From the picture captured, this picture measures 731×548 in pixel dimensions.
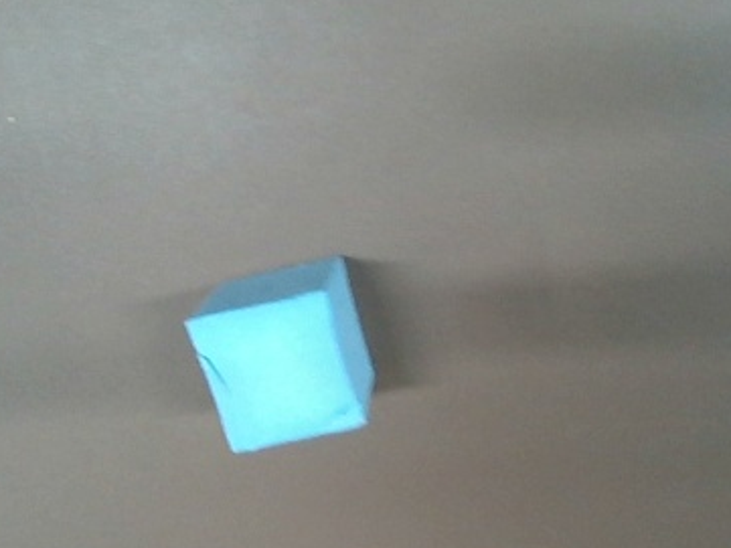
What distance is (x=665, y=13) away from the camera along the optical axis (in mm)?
323

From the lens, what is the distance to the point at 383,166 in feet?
1.136

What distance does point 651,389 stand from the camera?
359 millimetres

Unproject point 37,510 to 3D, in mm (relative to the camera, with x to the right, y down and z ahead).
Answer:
(-173, 124, 401)

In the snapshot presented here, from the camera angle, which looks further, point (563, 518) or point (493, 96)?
point (563, 518)

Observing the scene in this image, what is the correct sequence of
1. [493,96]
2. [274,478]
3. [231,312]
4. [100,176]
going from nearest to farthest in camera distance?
[231,312] → [493,96] → [100,176] → [274,478]

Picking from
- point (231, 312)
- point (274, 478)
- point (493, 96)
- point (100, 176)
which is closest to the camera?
point (231, 312)

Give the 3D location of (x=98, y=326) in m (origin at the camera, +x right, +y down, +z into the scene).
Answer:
(-0.128, 0.026, 0.374)

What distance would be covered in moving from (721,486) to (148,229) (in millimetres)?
297

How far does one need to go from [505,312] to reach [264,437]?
0.400ft

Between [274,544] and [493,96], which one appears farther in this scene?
[274,544]

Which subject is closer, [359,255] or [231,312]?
[231,312]

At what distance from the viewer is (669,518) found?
37.3 centimetres

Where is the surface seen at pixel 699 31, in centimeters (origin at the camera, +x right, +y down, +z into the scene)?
(13.4, -9.7, 32.3)

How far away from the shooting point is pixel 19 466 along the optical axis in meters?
0.396

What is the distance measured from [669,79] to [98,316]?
10.78 inches

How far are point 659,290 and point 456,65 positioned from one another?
0.132 m

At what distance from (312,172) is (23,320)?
159 millimetres

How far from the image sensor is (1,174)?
361 mm

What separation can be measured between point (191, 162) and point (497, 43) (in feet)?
0.459

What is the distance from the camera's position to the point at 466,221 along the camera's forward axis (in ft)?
1.144

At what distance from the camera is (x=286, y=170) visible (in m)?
0.350

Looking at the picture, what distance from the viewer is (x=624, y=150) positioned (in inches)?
13.22
